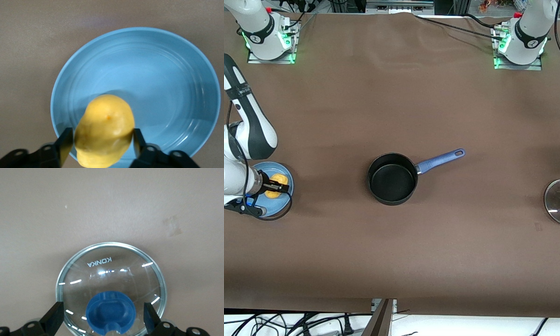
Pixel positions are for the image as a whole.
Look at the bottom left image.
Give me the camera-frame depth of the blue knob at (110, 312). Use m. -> About 0.162 meters.
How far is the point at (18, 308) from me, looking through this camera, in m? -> About 0.221 meters.
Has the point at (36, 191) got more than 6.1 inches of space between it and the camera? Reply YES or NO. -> YES.
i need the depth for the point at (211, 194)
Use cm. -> About 19.9 centimeters.
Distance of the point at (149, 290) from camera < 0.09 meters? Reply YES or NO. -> NO.
